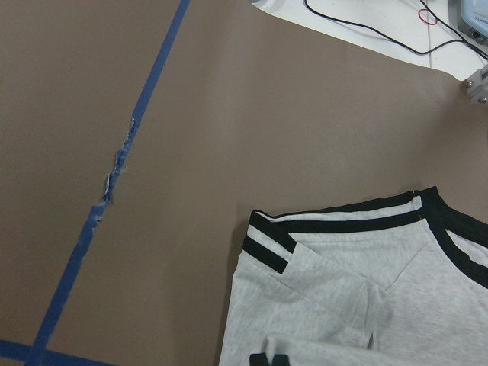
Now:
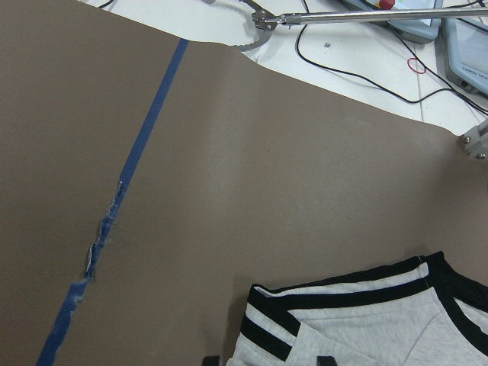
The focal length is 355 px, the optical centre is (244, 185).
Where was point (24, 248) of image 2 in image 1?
[50, 174]
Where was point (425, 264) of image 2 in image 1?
[418, 197]
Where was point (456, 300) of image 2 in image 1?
[448, 231]
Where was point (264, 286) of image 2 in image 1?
[264, 212]
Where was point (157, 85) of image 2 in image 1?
[165, 31]
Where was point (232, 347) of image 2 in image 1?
[235, 263]
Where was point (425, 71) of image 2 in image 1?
[437, 22]
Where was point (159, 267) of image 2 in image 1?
[169, 194]
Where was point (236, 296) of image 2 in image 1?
[239, 221]
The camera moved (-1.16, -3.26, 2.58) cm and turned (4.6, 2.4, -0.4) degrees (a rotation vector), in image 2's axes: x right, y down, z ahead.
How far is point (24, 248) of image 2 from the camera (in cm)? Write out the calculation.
Same point in image 1: (50, 174)
Lens distortion: small
Corrected for the turn = (50, 174) rotated by (-4.6, -2.4, 0.4) degrees = (30, 201)
Shift in y = 201 - 248 = -47 px
Pixels from centre = 201 - 185 = 16 px
Depth = (focal length * move down - pixels from centre * move ahead) / shift = (355 * (-3.26) - 16 * 2.58) / (-47) = (-1157.3 - 41.28) / (-47) = -1198.58 / (-47) = 25.5 cm
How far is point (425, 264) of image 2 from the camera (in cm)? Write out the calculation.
Same point in image 1: (418, 197)
Lens distortion: small
Corrected for the turn = (418, 197) rotated by (-4.6, -2.4, 0.4) degrees = (401, 226)
Shift in y = 226 - 264 = -38 px
Pixels from centre = 226 - 185 = 41 px
Depth = (focal length * move down - pixels from centre * move ahead) / shift = (355 * (-3.26) - 41 * 2.58) / (-38) = (-1157.3 - 105.78) / (-38) = -1263.08 / (-38) = 33.2 cm
